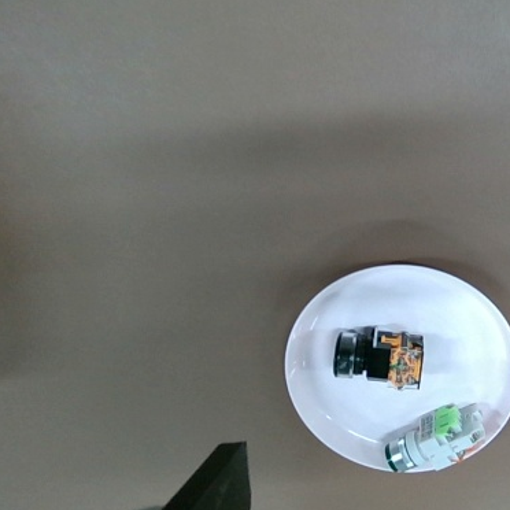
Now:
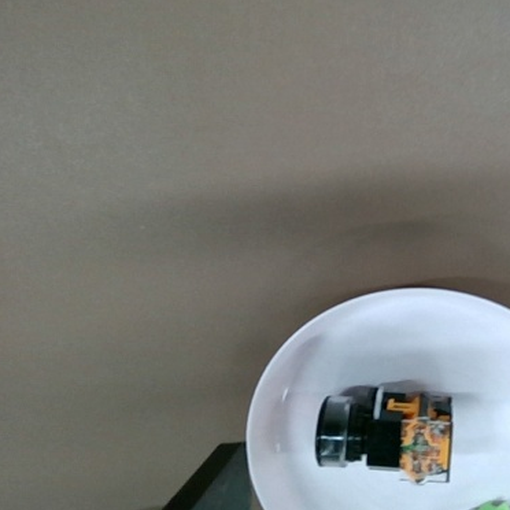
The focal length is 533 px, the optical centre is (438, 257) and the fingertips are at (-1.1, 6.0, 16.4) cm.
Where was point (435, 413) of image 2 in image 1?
[412, 345]
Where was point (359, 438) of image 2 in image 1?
[363, 359]
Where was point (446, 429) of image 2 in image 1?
[418, 356]
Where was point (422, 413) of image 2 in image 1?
[404, 344]
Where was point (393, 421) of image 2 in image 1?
[385, 349]
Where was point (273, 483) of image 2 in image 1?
[302, 388]
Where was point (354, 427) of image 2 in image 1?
[359, 352]
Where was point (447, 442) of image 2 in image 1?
[419, 363]
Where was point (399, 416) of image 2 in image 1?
[389, 346]
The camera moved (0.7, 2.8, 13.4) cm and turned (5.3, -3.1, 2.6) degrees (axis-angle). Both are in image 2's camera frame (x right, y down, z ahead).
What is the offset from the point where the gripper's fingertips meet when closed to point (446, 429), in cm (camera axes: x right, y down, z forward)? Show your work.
Same point in image 1: (418, 356)
Lens distortion: small
Without the rotation = (418, 356) rotated by (-5.3, 3.1, -2.6) degrees = (452, 408)
Shift in y = 408 − 429 = -21 px
Pixels from centre = 408 − 257 = 151 px
Depth = (focal length × move down − pixels from centre × move ahead) / shift = (533 × 2.8 − 151 × 13.4) / (-21) = (1492.4 − 2023.4) / (-21) = -531 / (-21) = 25.3 cm
Right of the camera = (x − centre x) × depth / focal length = (446 − 438) × 25.3 / 533 = 0.4 cm
Down from the camera = (y − centre y) × depth / focal length = (429 − 257) × 25.3 / 533 = 8.2 cm
From the fingertips = (right, down, depth) − fingertips = (0.4, 8.2, 25.3) − (-1.1, 6.0, 16.4) = (1.5, 2.2, 8.9) cm
Would the fingertips close on that exact spot? no
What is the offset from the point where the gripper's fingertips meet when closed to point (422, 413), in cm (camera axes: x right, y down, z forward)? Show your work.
Same point in image 1: (404, 344)
Lens distortion: small, but the shift is too small to rely on once the turn is undone
Depth by eye ≈ 26.1 cm
Right of the camera = (x − centre x) × depth / focal length = (422 − 438) × 26.1 / 533 = -0.8 cm
Down from the camera = (y − centre y) × depth / focal length = (413 − 257) × 26.1 / 533 = 7.6 cm
From the fingertips = (right, down, depth) − fingertips = (-0.8, 7.6, 26.1) − (-1.1, 6.0, 16.4) = (0.3, 1.6, 9.7) cm
Would the fingertips close on that exact spot? no
